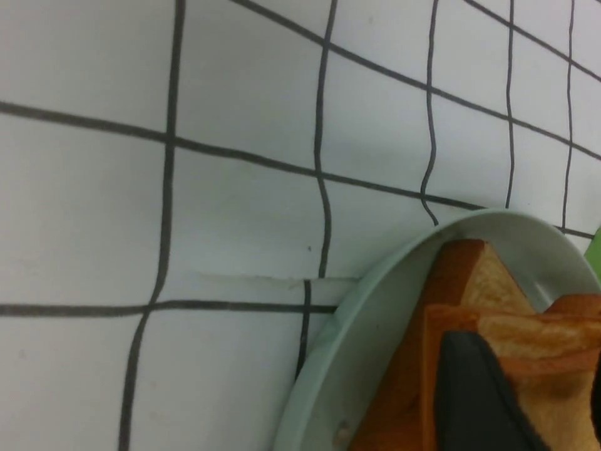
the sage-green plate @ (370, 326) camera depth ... 173 mm
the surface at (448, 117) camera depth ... 210 mm
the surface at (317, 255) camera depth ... 170 mm
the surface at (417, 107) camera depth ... 200 mm
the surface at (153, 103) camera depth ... 140 mm
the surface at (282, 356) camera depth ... 161 mm
